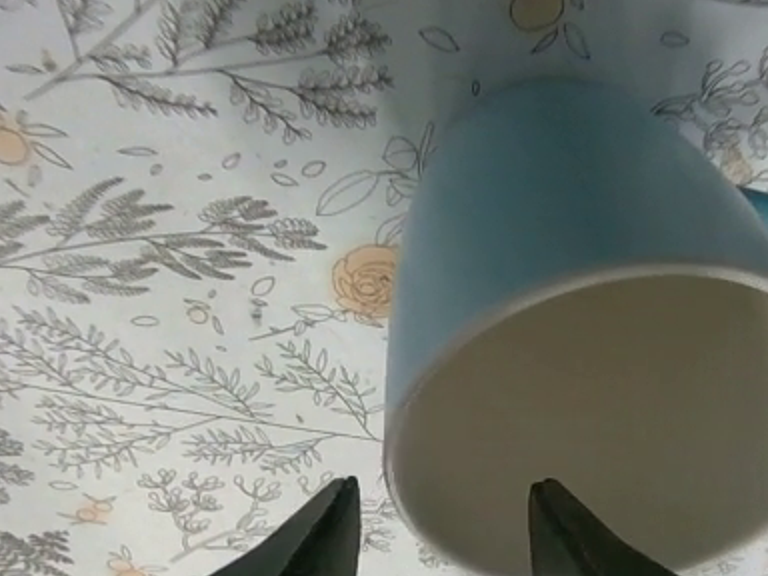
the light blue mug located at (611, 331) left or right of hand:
Right.
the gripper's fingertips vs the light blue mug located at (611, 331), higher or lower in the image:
Lower.
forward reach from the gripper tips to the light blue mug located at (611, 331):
4.6 cm.
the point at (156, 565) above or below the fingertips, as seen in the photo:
Below.
